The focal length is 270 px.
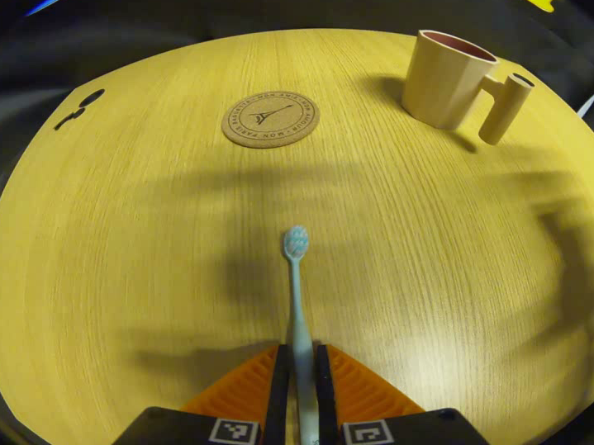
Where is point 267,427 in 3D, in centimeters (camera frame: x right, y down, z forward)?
(-1.1, 8.0, 6.5)

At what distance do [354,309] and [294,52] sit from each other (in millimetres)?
375

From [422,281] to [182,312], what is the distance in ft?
0.520

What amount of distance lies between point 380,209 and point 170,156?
0.186m

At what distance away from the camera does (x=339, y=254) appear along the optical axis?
166 millimetres

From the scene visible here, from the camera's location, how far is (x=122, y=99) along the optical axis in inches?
11.05

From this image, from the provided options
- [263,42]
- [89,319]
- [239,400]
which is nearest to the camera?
[239,400]

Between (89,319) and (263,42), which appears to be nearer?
(89,319)

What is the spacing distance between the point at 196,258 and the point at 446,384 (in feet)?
0.635

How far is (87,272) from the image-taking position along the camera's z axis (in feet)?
0.539

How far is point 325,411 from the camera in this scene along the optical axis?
0.076 meters

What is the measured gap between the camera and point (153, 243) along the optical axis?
0.574 ft

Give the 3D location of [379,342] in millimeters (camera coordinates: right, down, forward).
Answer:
(49, 81, 138)

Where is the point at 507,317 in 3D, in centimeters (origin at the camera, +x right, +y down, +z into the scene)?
(15.4, 7.5, 13.5)

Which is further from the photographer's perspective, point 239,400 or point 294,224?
point 294,224

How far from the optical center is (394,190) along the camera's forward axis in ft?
0.616

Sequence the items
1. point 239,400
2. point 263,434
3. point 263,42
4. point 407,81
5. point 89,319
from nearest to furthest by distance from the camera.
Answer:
point 263,434
point 239,400
point 89,319
point 407,81
point 263,42

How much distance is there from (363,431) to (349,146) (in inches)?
8.43

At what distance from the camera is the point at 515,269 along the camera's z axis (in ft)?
0.497

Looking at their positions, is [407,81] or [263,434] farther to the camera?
[407,81]

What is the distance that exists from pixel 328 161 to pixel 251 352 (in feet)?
0.540

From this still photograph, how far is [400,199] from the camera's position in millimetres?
184

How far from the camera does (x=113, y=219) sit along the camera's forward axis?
186mm
